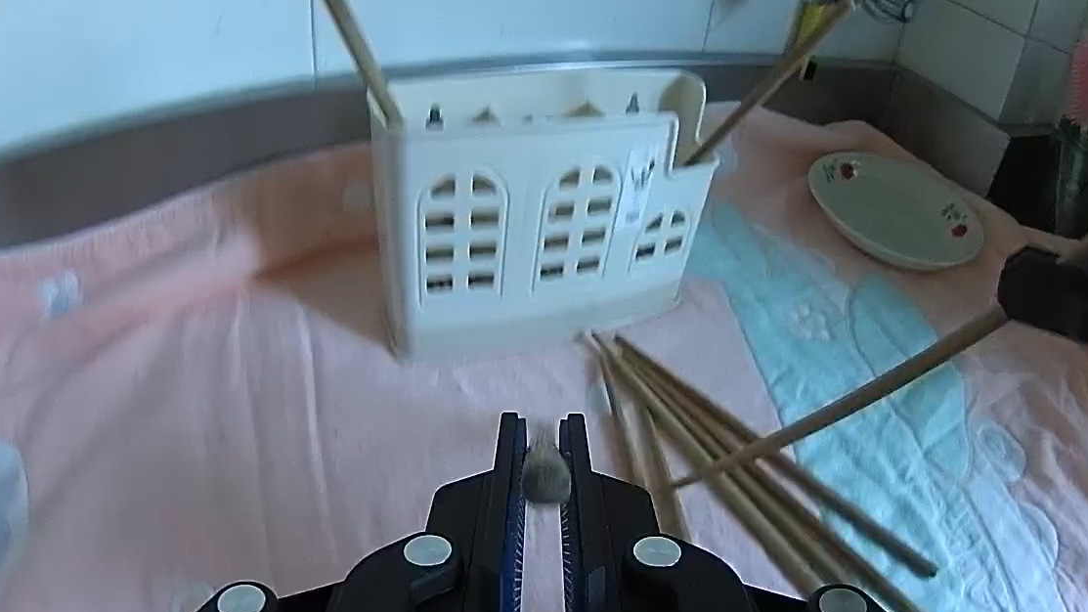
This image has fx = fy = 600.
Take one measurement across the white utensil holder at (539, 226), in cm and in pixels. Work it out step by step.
Actual size ≈ 15.6 cm
Opposite edges: (536, 71), (559, 340)
Apparent size = √((559 − 536)² + (340 − 71)²) = 270 px
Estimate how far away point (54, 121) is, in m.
0.288
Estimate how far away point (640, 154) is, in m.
0.298
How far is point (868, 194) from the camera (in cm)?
53.2
